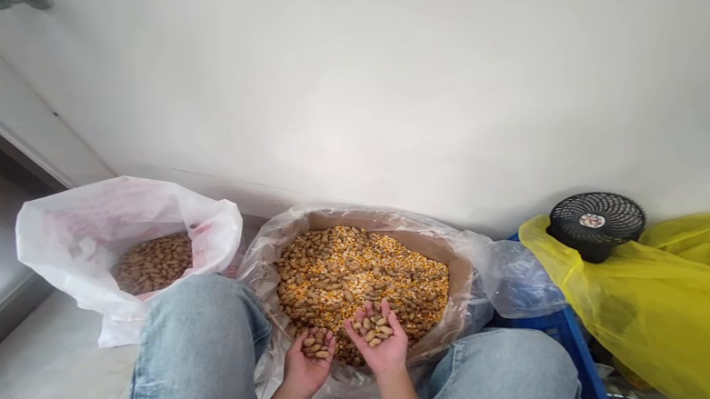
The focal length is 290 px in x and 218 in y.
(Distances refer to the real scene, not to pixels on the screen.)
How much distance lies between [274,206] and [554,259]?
0.693m

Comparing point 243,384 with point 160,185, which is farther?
point 160,185

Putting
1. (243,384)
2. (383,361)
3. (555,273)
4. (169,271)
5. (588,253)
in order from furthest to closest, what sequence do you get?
(169,271) → (588,253) → (555,273) → (383,361) → (243,384)

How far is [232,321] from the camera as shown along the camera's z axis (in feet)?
1.057

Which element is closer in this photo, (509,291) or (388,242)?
(509,291)

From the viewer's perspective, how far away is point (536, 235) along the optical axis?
1.893ft

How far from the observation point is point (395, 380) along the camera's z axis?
0.363 m

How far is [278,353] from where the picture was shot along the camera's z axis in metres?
0.471

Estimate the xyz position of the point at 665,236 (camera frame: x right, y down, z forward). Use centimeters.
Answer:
(62.9, 10.4, 58.3)

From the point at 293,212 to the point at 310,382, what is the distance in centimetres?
44.6

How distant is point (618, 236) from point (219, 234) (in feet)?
2.660

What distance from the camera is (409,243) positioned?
0.776 metres

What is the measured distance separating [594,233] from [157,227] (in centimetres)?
102.4

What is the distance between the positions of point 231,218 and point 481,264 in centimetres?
55.7

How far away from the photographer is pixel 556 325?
47.0 centimetres

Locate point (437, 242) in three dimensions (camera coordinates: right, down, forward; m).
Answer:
(0.201, 0.146, 0.698)

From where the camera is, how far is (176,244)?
2.628 feet

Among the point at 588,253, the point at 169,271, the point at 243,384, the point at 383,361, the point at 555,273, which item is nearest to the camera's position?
the point at 243,384

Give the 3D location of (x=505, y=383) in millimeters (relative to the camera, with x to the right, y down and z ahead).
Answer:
(180, 293, 307)

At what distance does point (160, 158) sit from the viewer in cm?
69.7

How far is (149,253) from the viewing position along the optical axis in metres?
0.764

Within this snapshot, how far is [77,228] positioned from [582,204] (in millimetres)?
1042

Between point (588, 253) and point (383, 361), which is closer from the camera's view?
point (383, 361)
